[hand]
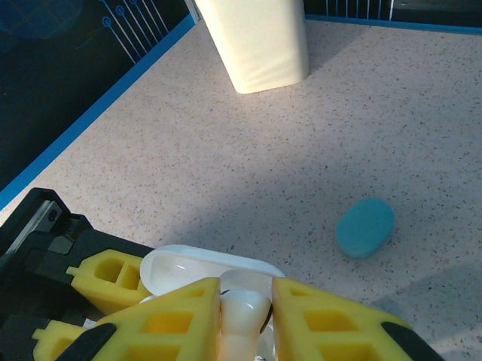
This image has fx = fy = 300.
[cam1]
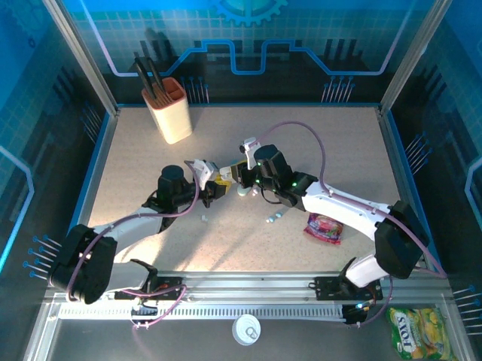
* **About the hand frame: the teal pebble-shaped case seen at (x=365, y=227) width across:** 42 millimeters.
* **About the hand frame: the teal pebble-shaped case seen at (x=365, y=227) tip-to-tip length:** 62 millimeters.
